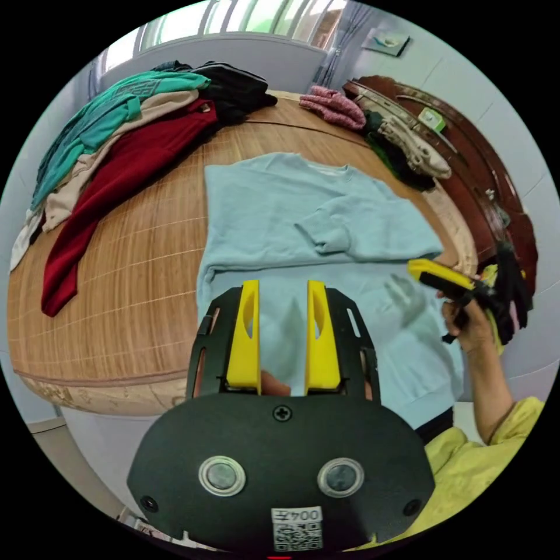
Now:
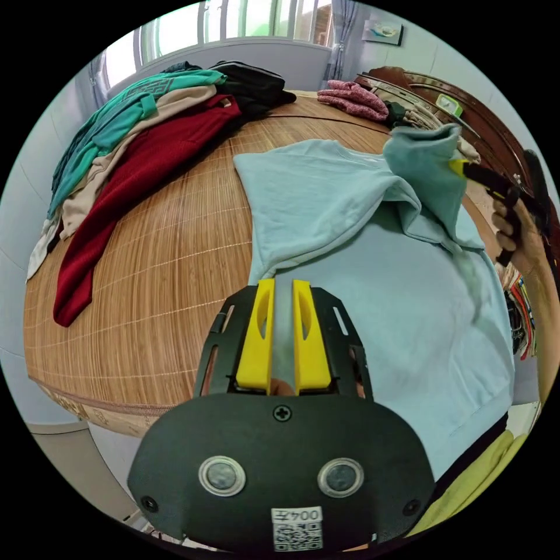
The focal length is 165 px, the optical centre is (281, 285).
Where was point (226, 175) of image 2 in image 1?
[195, 184]
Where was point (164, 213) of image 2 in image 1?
[140, 217]
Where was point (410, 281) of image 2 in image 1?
[338, 285]
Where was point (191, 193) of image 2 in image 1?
[164, 199]
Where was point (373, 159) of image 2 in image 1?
[333, 172]
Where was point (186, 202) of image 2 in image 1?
[159, 208]
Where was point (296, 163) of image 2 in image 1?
[256, 177]
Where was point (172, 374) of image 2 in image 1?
[146, 349]
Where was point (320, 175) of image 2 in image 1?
[275, 189]
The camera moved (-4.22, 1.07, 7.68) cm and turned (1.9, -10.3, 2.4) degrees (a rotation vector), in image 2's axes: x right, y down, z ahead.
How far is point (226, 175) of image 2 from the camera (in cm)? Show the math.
Match in image 1: (195, 184)
Lens distortion: too large to triangulate
Depth: about 31.5 cm
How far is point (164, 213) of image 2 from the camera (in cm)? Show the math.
Match in image 1: (140, 217)
Lens distortion: too large to triangulate
Depth: about 26.8 cm
